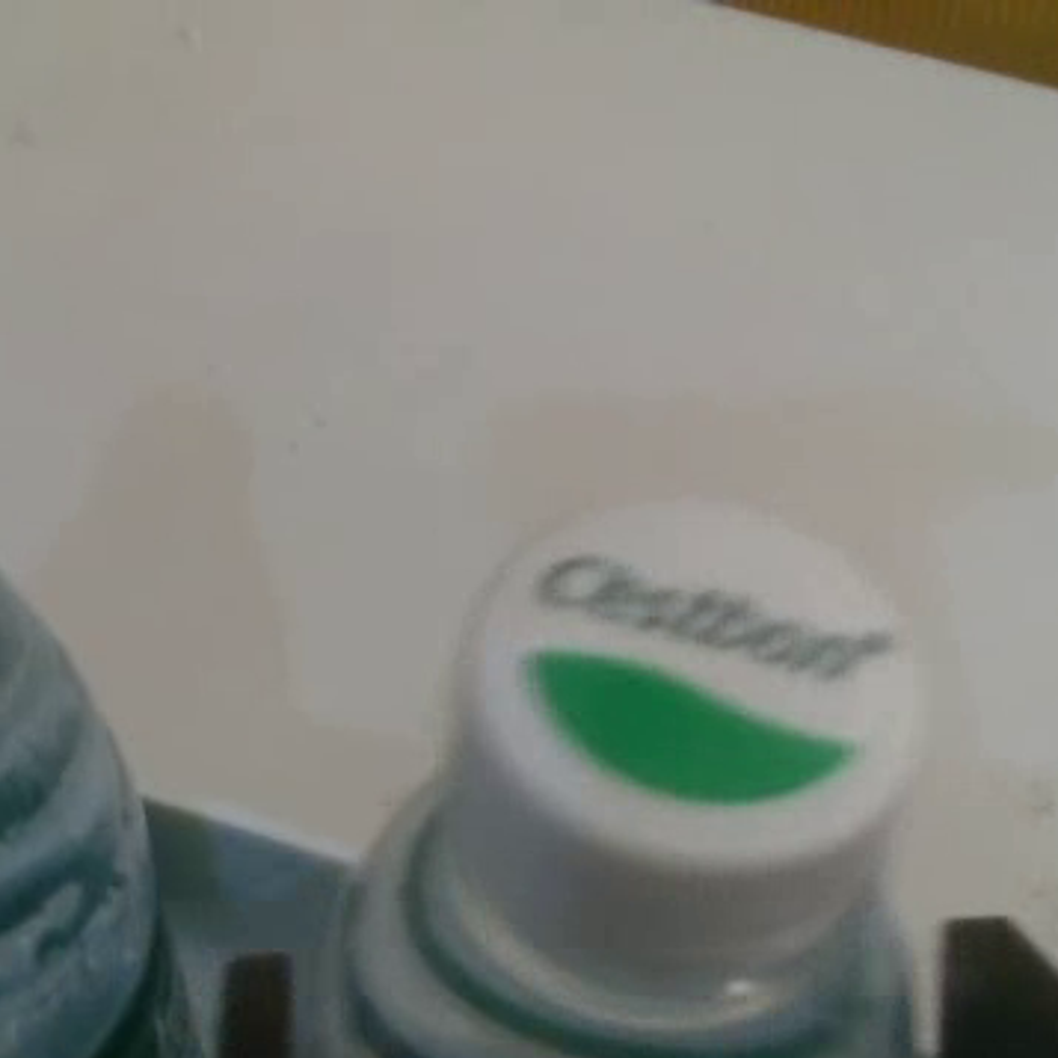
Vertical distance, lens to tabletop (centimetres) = 29
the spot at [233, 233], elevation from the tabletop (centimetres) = 0
